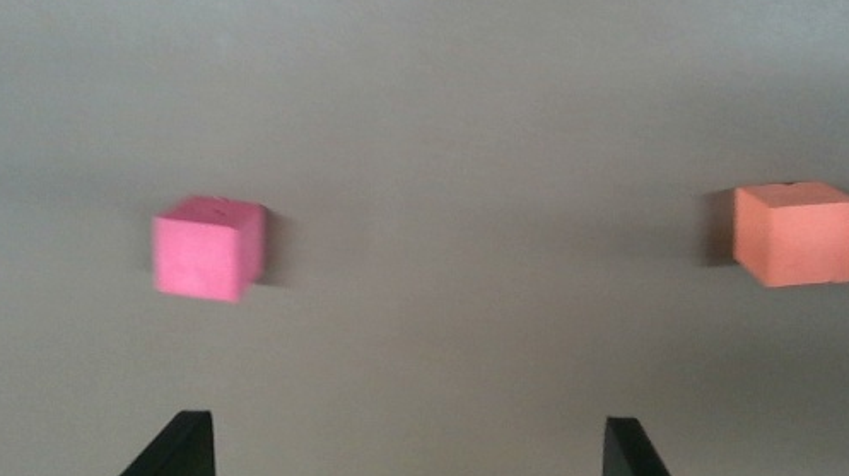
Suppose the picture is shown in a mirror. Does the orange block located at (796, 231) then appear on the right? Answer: No.
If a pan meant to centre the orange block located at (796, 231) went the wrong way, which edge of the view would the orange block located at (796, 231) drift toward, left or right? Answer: Right.
